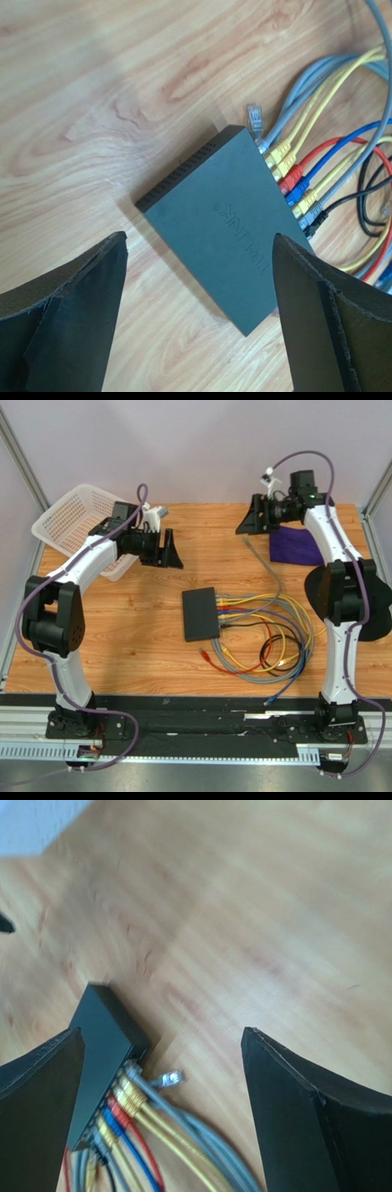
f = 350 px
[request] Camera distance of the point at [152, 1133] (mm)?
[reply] 354 mm
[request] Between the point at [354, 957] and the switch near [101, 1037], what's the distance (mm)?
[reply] 238 mm
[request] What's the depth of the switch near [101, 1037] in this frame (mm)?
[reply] 352 mm
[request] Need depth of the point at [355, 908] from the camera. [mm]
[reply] 247 mm
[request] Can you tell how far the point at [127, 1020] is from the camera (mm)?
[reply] 351 mm
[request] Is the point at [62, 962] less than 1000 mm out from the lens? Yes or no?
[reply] yes
